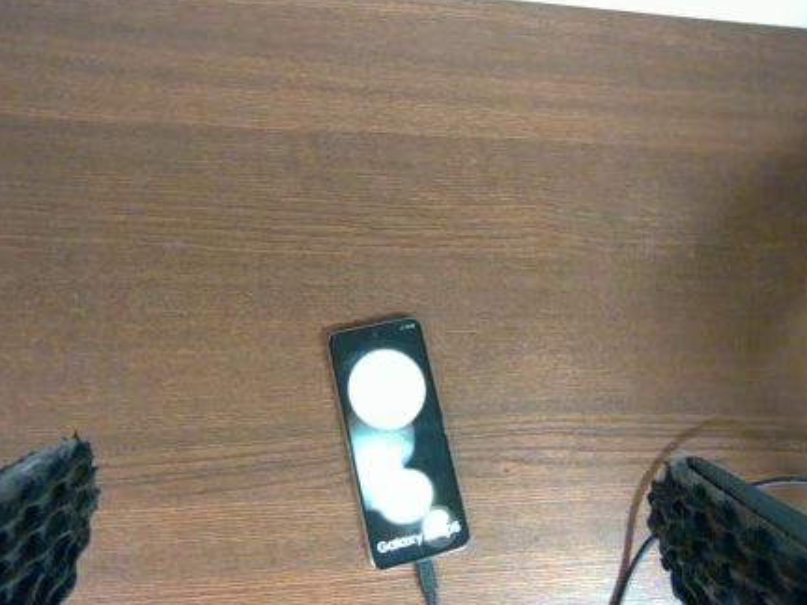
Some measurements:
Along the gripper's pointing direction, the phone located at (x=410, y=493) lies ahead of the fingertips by 0.242 m.
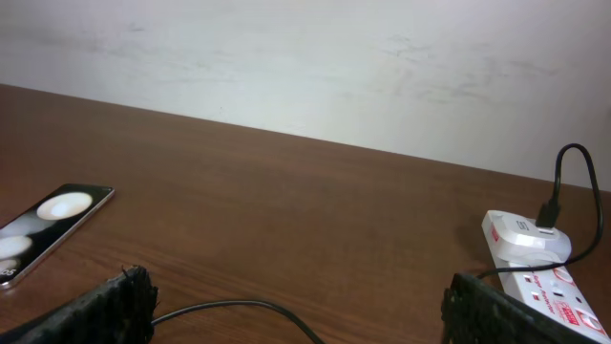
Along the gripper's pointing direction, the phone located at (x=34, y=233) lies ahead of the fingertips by 0.203 m.
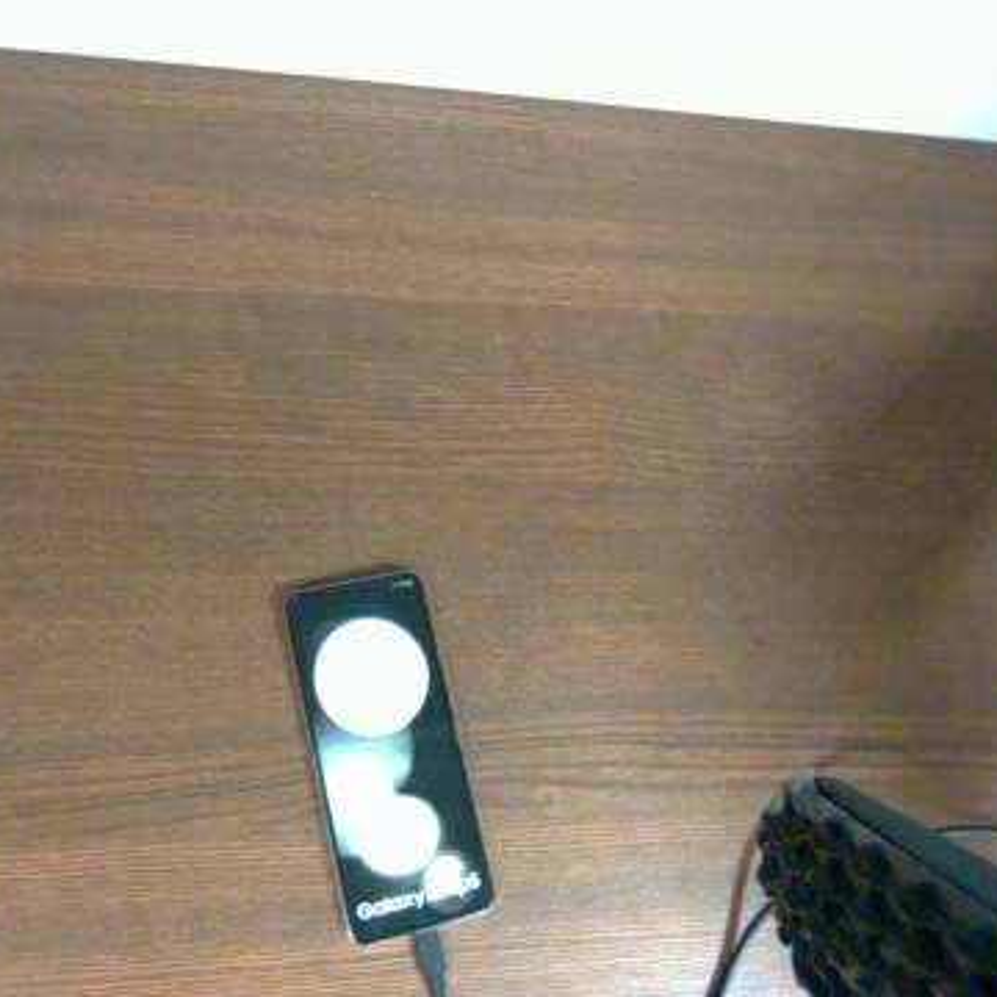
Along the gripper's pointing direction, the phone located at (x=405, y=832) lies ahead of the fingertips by 0.242 m.
